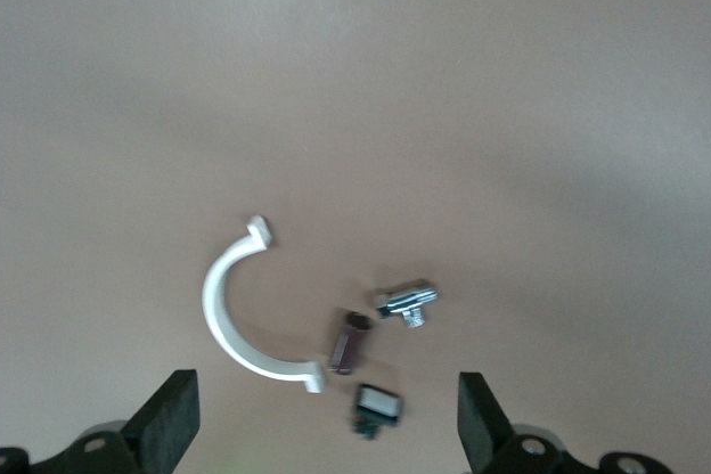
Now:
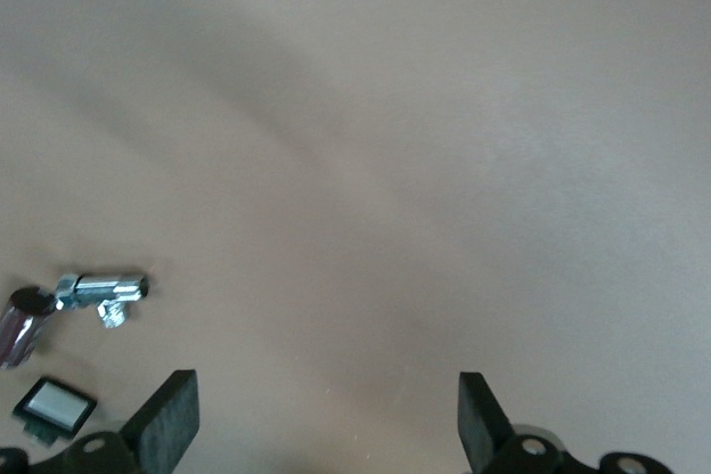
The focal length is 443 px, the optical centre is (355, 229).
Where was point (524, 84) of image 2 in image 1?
[696, 59]
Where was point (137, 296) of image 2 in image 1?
[431, 298]
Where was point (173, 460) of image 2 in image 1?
on the gripper
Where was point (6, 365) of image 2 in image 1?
[343, 372]
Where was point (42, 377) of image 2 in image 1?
[359, 383]
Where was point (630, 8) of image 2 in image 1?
out of view
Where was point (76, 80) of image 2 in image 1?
[371, 157]
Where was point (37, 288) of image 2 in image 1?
[354, 312]
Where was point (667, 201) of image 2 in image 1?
out of view
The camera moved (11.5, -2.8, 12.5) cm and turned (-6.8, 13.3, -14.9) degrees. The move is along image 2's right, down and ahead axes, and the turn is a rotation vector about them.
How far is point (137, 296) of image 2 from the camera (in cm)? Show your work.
In image 1: (431, 298)
Lens distortion: small
With the camera's turn undone = (431, 298) rotated by (6.8, -13.3, 14.9) degrees = (315, 248)
Shift in x = 315 − 137 = 178 px
Pixels from centre = 315 − 355 = -40 px
Depth = (focal length × move right − pixels from centre × move ahead) / shift = (443 × 11.5 − (-40) × 12.5) / 178 = (5094.5 − (-500)) / 178 = 5594.5 / 178 = 31.4 cm
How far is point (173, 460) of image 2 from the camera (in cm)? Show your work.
In image 1: it moves with the camera, so can't triangulate
Depth by eye ≈ 13.1 cm
